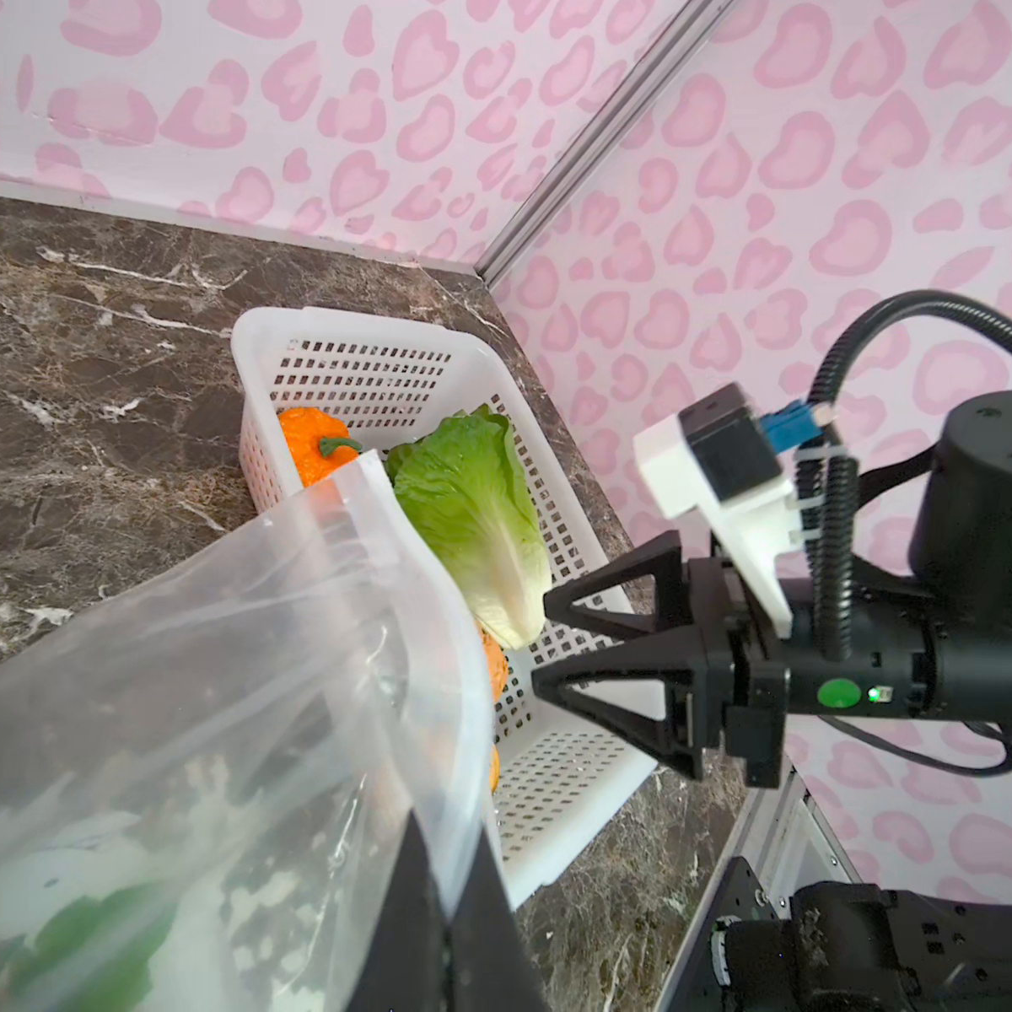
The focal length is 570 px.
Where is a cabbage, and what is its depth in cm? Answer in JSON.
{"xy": [454, 472], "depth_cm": 41.5}
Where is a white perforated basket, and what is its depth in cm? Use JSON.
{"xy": [391, 374], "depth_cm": 47.0}
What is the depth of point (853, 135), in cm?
58.7
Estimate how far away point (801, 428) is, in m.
0.213
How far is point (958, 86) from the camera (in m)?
0.532
